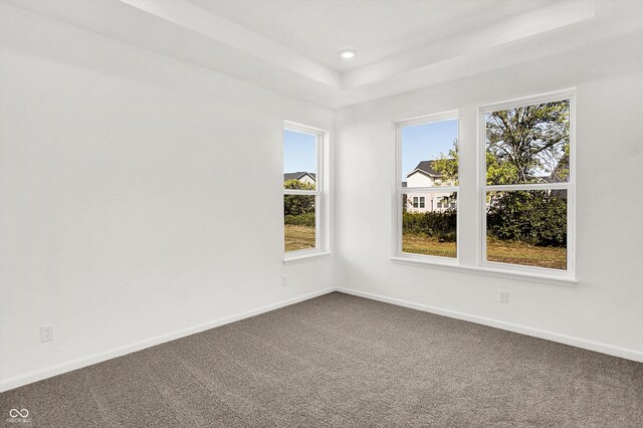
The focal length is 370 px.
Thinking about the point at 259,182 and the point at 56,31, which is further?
the point at 259,182

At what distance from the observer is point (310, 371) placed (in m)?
2.71

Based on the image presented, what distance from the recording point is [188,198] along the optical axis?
3.42m

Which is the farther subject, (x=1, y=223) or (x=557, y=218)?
(x=557, y=218)

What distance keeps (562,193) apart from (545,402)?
1882 millimetres

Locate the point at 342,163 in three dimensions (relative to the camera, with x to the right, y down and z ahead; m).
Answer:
(0.28, -0.69, 4.94)

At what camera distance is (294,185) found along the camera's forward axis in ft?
15.1

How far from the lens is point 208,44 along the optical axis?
302cm

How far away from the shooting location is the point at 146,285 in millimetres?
3137

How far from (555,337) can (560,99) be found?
2130 millimetres

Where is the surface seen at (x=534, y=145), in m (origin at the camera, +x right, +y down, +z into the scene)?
(2.03, -0.65, 3.47)

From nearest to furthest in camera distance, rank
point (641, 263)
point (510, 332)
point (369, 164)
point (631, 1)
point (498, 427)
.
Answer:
point (498, 427) < point (631, 1) < point (641, 263) < point (510, 332) < point (369, 164)

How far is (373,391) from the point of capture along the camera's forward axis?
241 cm

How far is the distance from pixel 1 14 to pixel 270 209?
105 inches

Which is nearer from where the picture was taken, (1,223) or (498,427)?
(498,427)

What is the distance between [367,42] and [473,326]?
2.96 metres

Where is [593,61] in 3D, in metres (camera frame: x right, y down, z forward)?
(2.26, -1.27, 3.04)

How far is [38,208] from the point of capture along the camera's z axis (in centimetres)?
257

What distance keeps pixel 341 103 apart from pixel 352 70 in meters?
0.65

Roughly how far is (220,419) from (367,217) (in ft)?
10.1

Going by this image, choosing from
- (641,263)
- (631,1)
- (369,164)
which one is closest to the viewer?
(631,1)

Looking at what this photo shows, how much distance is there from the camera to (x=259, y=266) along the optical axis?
407cm

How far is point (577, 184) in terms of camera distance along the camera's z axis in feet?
10.3
